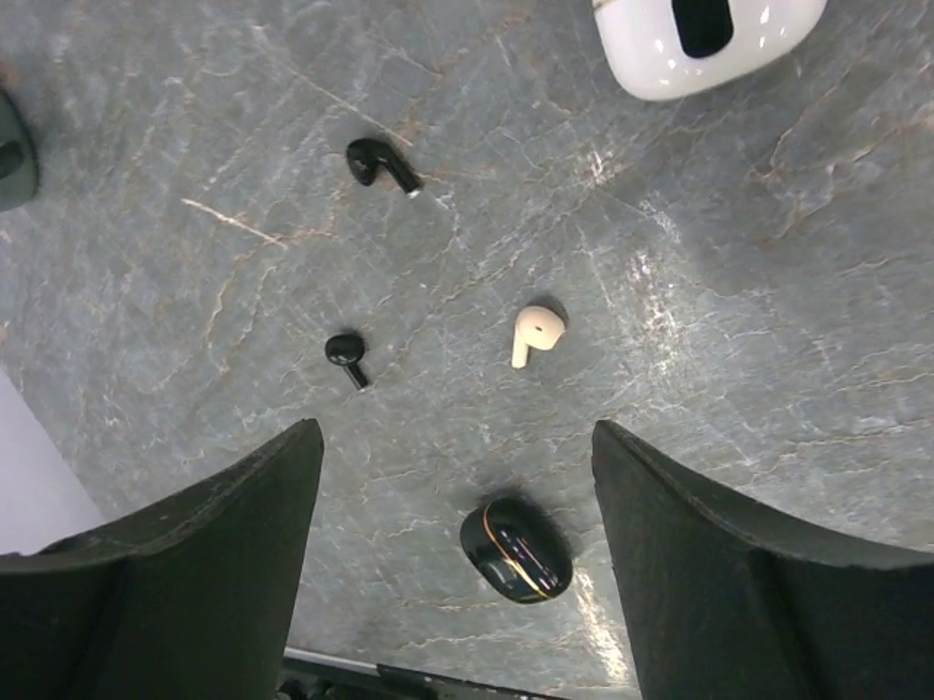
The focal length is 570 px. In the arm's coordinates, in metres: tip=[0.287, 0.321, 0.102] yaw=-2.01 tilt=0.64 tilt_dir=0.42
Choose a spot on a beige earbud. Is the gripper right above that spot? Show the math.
Beige earbud: at (536, 334)
Spot straight below the gripper: (565, 320)
Gap right in the image ≈ -0.008 m
Gap up in the image ≈ -0.005 m
Image right, in the arm's axes = (cos(yaw), sin(yaw)) = (cos(-2.01), sin(-2.01)) = (-0.425, -0.905)
Image up, in the arm's axes = (-sin(yaw), cos(yaw)) = (0.905, -0.425)
Move = gap right · image right + gap up · image up = -0.008 · (-0.425, -0.905) + (-0.005) · (0.905, -0.425) = (-0.001, 0.009) m
Goal = tip + move = (0.287, 0.321) + (-0.001, 0.009) = (0.286, 0.330) m
Length of the move = √((-0.001)² + 0.009²) = 0.009 m
Lined up (within 0.02 m)? 0.009 < 0.02, so yes
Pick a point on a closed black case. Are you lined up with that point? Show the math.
Closed black case: at (515, 550)
Spot straight below the gripper: (565, 320)
Gap right in the image ≈ -0.009 m
Gap up in the image ≈ -0.109 m
Image right, in the arm's axes = (cos(yaw), sin(yaw)) = (cos(-2.01), sin(-2.01)) = (-0.425, -0.905)
Image up, in the arm's axes = (-sin(yaw), cos(yaw)) = (0.905, -0.425)
Move = gap right · image right + gap up · image up = -0.009 · (-0.425, -0.905) + (-0.109) · (0.905, -0.425) = (-0.095, 0.054) m
Goal = tip + move = (0.287, 0.321) + (-0.095, 0.054) = (0.192, 0.375) m
Length of the move = √((-0.095)² + 0.054²) = 0.109 m
Lined up (within 0.02 m)? 0.109 ≥ 0.02, so no
